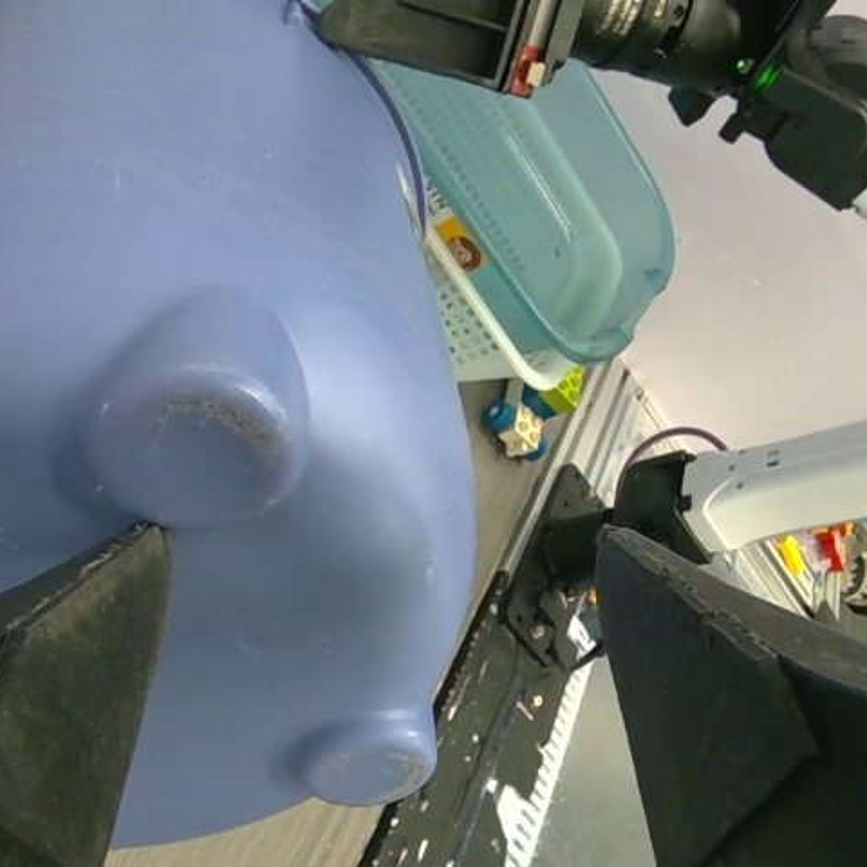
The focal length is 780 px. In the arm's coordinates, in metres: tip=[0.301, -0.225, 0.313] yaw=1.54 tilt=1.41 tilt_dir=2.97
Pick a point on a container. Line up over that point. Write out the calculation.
Container: at (60, 324)
Going straight down, the gripper lands at: (340, 548)
Gap right in the picture ~ -0.061 m
Gap up in the picture ~ 0.026 m
Picture right, in the arm's axes = (cos(yaw), sin(yaw)) = (cos(1.54), sin(1.54)) = (0.031, 1.000)
Picture up, in the arm's axes = (-sin(yaw), cos(yaw)) = (-1.000, 0.031)
Move = gap right * picture right + gap up * picture up = -0.061 * (0.031, 1.000) + 0.026 * (-1.000, 0.031) = (-0.028, -0.060) m
New position = tip + move = (0.301, -0.225) + (-0.028, -0.060) = (0.273, -0.285) m
Distance to move = sqrt((-0.028)**2 + (-0.060)**2) = 0.066 m
Lined up before moving (within 0.02 m)? 0.066 >= 0.02, so no
